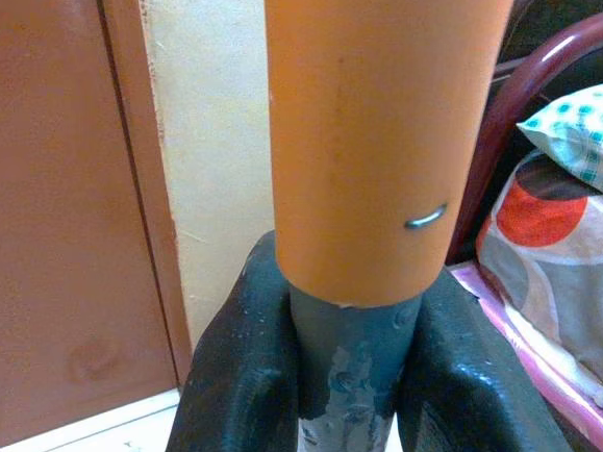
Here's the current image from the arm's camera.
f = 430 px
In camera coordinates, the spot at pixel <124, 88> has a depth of 49.9 centimetres.
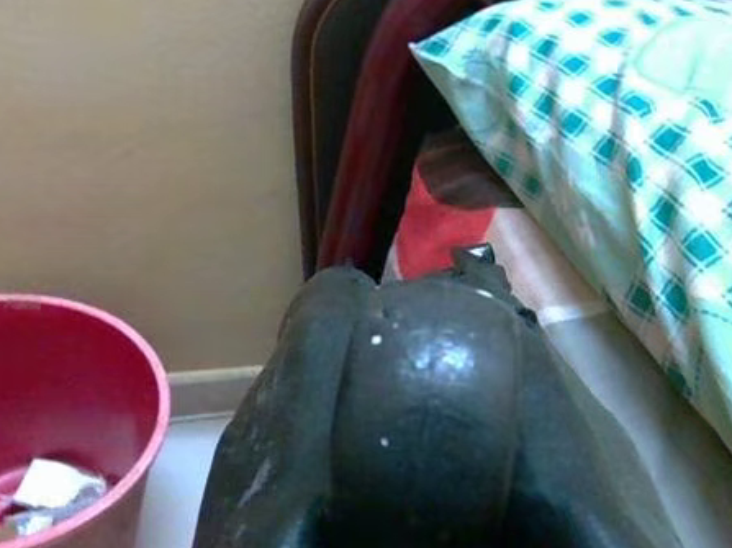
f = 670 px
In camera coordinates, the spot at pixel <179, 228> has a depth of 70.9 centimetres.
